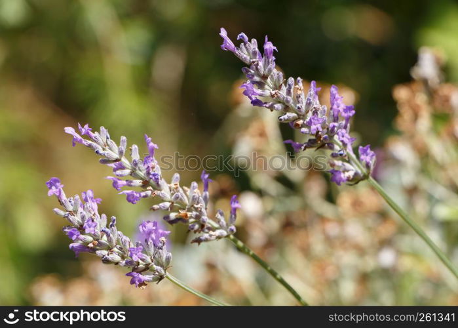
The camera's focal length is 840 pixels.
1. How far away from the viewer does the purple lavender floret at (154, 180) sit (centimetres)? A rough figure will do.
Approx. 22 cm.
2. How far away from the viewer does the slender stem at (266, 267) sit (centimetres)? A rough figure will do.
Approx. 22 cm.
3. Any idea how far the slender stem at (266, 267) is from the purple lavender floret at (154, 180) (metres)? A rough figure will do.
Approx. 0.04 m.
